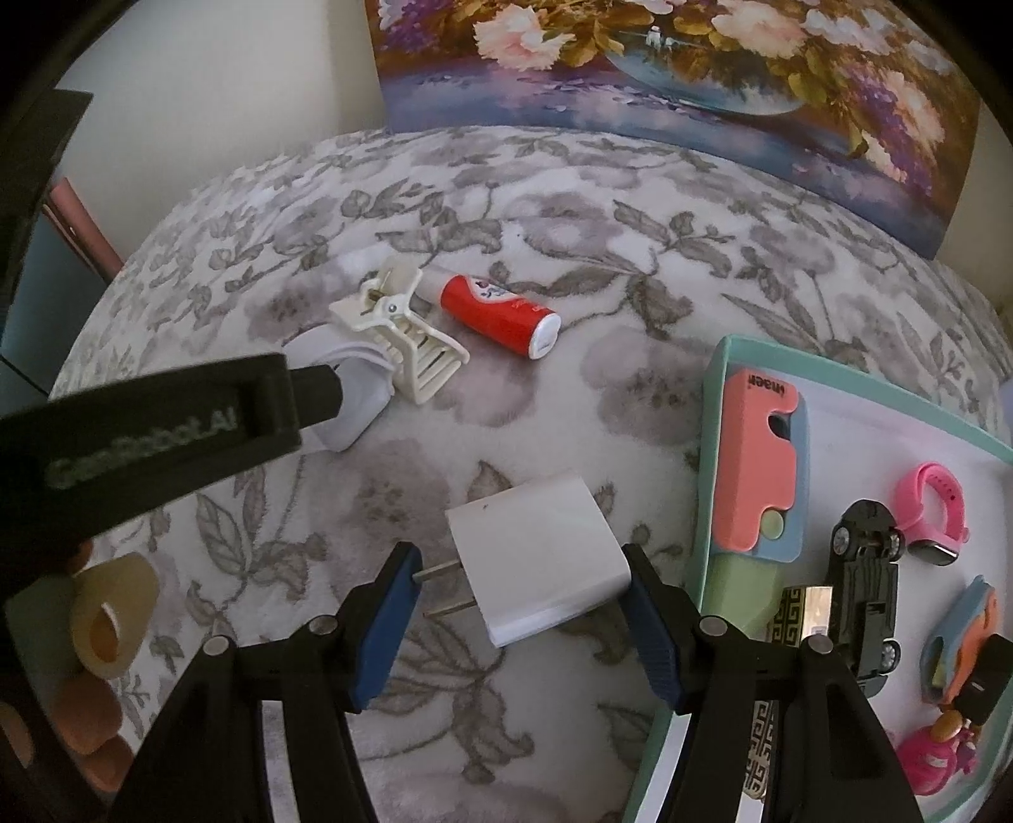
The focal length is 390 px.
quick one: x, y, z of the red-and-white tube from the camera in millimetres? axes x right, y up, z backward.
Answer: (2, 49, -150)
